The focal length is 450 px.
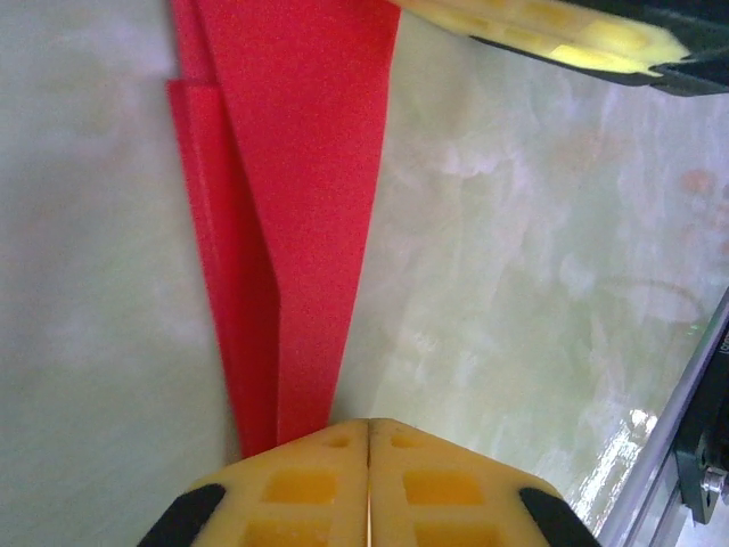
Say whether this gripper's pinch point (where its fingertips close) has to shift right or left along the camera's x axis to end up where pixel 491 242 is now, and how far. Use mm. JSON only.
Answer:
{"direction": "right", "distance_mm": 33}

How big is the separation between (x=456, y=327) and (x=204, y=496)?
0.237 ft

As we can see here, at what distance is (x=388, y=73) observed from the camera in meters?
0.092

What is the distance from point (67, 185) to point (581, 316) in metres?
0.156

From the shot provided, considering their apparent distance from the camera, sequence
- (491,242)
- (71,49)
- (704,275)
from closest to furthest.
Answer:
(71,49)
(491,242)
(704,275)

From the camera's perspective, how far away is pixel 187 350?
0.072 metres

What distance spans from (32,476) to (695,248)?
29.0cm

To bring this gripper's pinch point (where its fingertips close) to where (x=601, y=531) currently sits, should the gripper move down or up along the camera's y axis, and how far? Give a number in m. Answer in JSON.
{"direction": "down", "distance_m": 0.080}

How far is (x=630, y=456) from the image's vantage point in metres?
0.201

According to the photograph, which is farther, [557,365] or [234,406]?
[557,365]

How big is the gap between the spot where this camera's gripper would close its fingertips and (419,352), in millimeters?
20

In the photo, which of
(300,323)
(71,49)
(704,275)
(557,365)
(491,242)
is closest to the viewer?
(71,49)

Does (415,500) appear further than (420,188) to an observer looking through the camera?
No

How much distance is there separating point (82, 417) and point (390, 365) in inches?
2.34

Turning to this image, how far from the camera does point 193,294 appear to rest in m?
0.072

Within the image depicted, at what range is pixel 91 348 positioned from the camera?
0.063m

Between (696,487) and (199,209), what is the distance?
1.004 ft

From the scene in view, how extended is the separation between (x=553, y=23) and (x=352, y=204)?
0.150 feet

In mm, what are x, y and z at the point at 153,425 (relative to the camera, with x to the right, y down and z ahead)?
(-33, 24, 69)

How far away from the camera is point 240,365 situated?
7.7 cm

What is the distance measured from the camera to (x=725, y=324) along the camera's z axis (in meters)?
0.290

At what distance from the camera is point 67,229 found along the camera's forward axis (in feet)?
0.198

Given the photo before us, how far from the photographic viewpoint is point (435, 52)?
4.04 inches

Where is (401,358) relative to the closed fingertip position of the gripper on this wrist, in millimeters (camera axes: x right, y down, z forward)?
(7, -10, 8)

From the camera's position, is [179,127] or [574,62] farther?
[574,62]

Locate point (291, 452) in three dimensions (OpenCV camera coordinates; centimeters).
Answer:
(-1.2, 3.0, 7.4)

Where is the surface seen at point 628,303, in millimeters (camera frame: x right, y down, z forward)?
(110, 13, 186)
